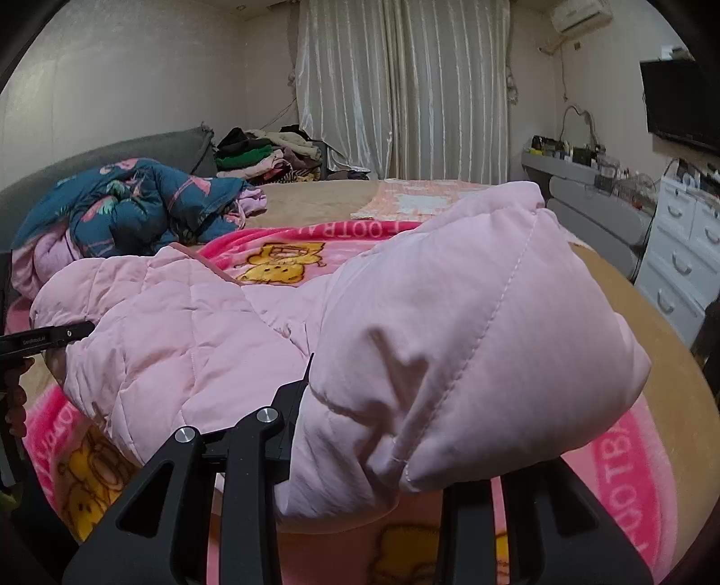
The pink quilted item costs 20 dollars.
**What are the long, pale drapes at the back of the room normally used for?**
They are normally used to cover a window, blocking light and providing privacy.

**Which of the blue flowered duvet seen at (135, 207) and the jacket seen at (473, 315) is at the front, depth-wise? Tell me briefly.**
The jacket, it seems.

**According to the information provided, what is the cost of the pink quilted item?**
20 dollars

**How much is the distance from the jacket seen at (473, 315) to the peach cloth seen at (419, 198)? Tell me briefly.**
I get 116.7 cm.

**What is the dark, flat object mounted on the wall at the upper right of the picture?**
It is a television.

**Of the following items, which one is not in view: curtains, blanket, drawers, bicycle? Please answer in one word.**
Bicycle

